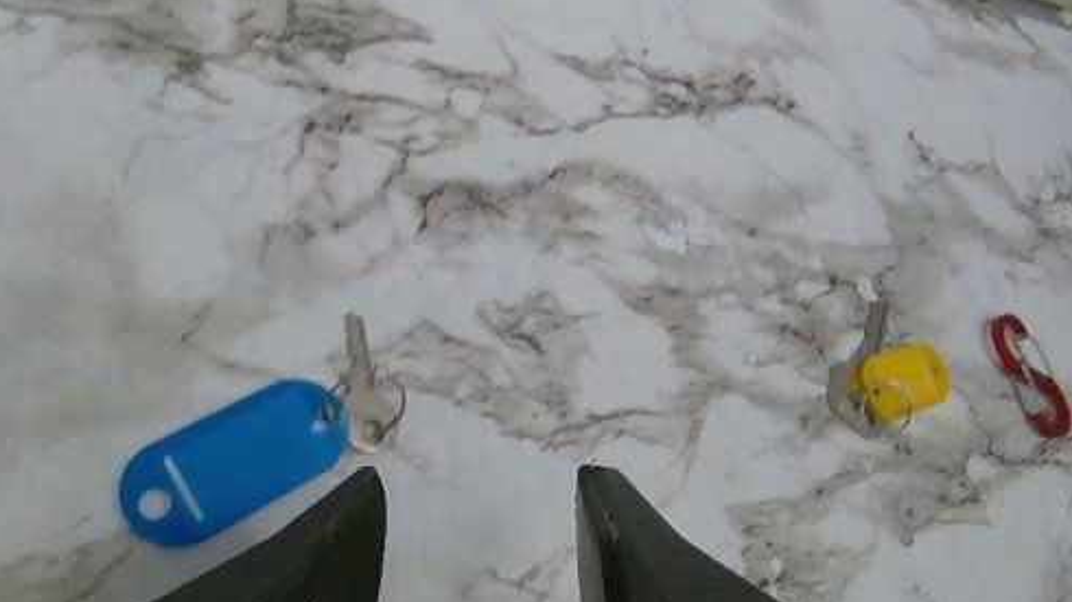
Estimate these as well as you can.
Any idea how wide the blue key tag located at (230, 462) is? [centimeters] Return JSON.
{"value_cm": 2.2}

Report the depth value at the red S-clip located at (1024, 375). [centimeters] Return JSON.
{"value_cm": 31.8}

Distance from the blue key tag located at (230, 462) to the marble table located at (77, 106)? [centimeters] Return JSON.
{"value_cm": 8.5}

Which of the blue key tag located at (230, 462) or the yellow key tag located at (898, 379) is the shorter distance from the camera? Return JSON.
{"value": "blue key tag"}

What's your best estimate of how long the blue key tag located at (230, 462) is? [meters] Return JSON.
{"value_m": 0.049}

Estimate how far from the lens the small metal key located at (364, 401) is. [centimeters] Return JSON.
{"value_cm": 19.7}

